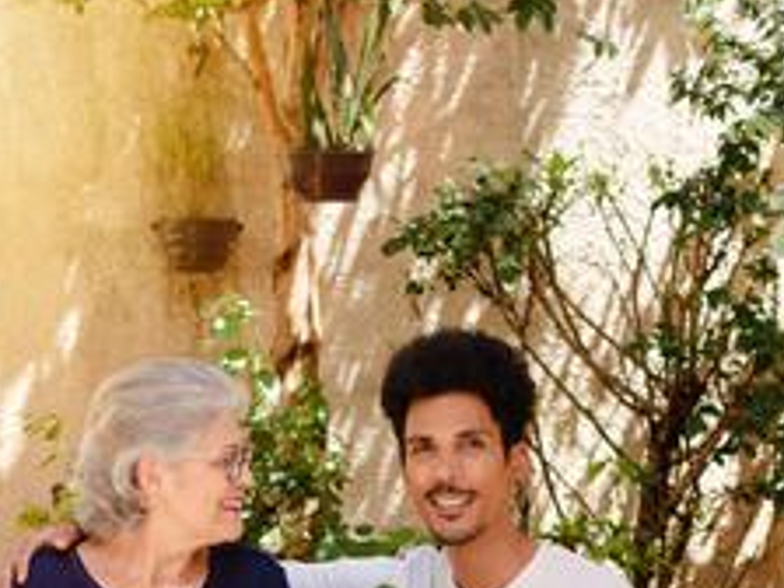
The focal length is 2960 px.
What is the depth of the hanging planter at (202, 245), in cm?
711.7
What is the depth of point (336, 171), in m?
6.895
